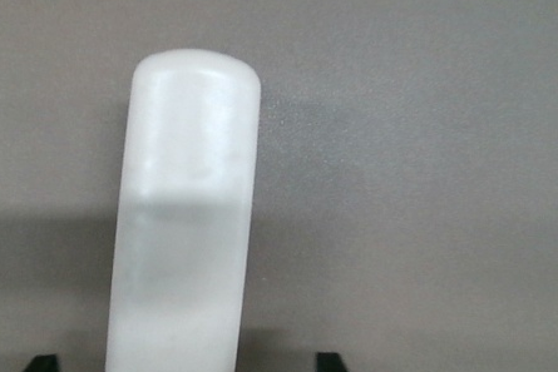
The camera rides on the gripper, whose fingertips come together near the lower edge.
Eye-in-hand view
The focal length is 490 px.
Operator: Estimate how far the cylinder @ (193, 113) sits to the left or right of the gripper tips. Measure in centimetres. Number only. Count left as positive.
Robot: -0.3
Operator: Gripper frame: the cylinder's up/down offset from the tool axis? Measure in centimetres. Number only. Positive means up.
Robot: +8.4
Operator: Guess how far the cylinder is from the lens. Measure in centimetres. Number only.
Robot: 13.2
